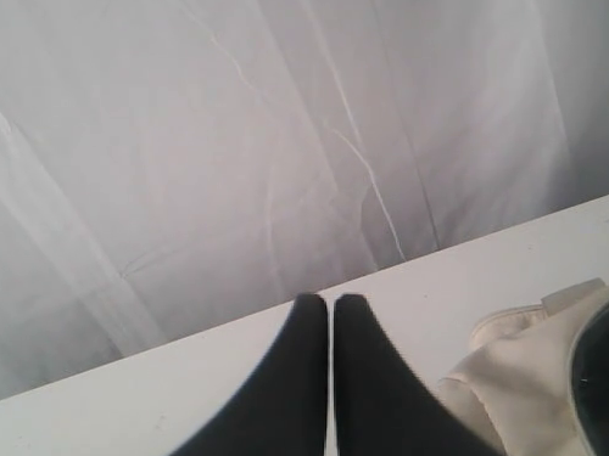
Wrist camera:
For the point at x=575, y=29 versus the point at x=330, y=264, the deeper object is the point at x=330, y=264.
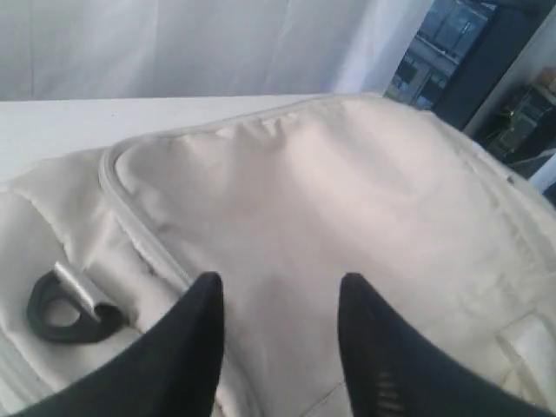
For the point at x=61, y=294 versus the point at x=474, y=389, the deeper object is the point at x=61, y=294.
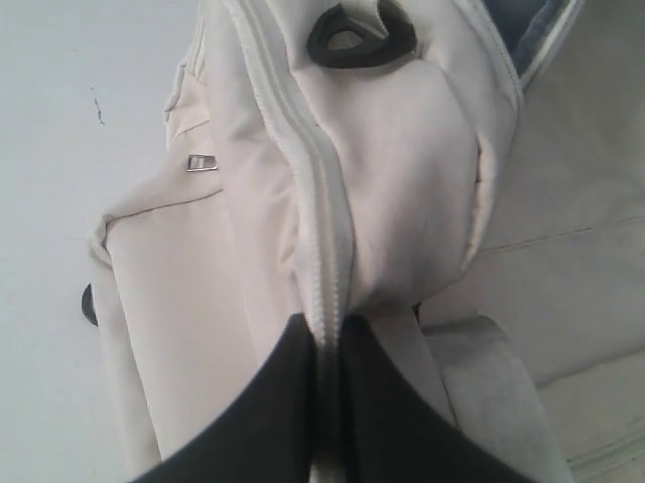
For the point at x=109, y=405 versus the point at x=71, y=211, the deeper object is the point at x=71, y=211.
